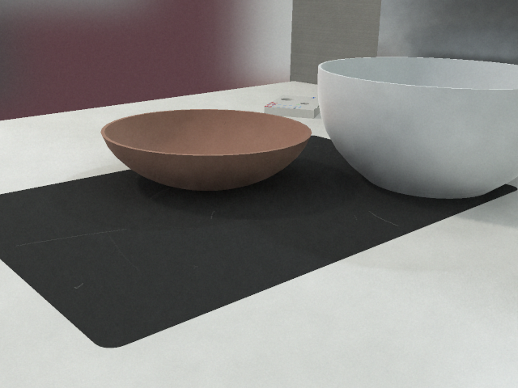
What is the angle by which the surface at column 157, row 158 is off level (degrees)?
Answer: 67 degrees
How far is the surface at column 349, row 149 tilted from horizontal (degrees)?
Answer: 58 degrees
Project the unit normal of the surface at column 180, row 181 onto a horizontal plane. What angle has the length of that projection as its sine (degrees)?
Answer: 39 degrees
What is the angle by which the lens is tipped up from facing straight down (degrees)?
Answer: 71 degrees
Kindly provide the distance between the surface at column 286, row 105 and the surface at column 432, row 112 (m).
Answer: 0.40 meters
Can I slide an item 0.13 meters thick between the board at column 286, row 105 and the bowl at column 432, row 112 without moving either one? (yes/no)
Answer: yes
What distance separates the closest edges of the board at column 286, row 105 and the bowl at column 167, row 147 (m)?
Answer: 0.20 meters
